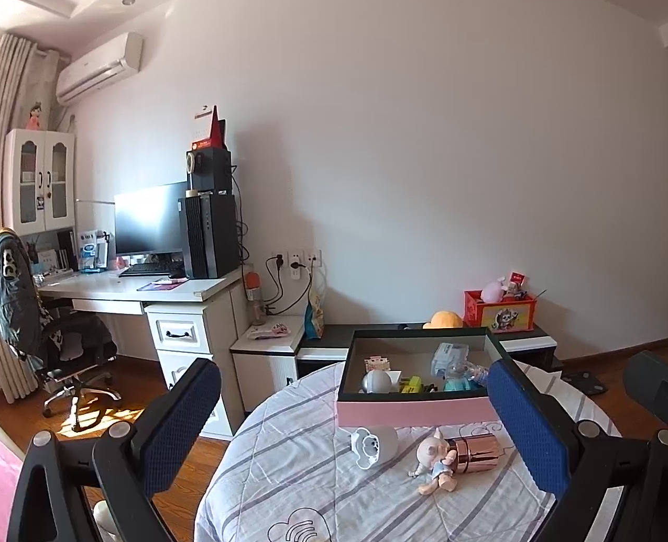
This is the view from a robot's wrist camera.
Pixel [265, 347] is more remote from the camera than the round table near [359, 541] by 43.9 inches.
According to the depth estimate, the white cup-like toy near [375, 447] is 14.2 inches from the camera.
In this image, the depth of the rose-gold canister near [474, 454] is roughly 11.8 inches.
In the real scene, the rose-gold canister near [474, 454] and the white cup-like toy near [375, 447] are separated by 4.9 inches, point to point.
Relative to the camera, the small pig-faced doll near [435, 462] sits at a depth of 12.3 inches.
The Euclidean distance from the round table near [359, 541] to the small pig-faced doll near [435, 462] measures 5.1 inches.
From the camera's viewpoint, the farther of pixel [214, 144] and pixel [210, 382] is pixel [214, 144].
